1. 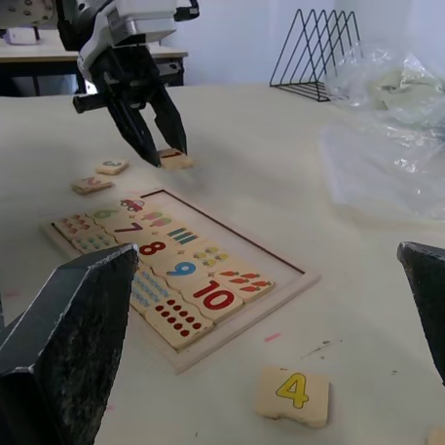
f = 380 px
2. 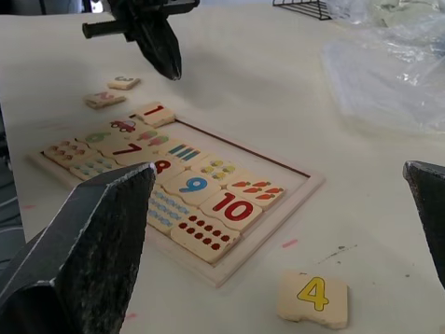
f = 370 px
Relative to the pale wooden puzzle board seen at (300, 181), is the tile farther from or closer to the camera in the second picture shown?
closer
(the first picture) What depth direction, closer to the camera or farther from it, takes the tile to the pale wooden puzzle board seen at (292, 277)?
farther
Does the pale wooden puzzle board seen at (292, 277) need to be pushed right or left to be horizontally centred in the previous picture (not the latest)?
left
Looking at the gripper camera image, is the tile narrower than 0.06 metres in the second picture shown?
Yes
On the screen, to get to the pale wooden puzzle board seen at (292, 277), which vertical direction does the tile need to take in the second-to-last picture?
up
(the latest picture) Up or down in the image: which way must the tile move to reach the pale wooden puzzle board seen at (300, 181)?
up
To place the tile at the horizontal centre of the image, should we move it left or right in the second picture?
left
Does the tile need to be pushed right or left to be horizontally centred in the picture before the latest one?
left
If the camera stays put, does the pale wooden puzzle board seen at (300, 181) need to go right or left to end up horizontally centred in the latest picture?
left
